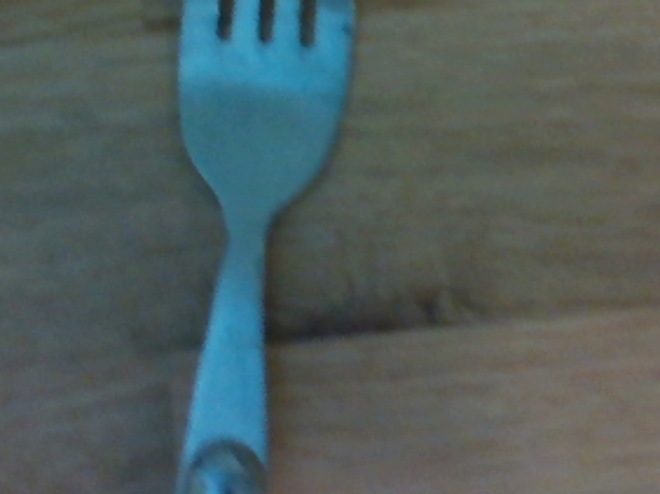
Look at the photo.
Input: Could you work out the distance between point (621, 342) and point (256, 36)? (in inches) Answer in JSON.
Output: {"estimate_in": 2.7}
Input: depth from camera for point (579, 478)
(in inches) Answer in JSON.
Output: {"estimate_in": 7.9}
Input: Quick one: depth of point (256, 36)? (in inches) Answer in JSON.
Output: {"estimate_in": 8.3}
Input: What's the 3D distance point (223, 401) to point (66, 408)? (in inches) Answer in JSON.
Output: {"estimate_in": 1.0}
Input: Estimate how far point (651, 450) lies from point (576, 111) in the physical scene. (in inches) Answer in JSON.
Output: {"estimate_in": 1.9}
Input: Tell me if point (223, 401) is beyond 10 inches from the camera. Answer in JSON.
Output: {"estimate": false}
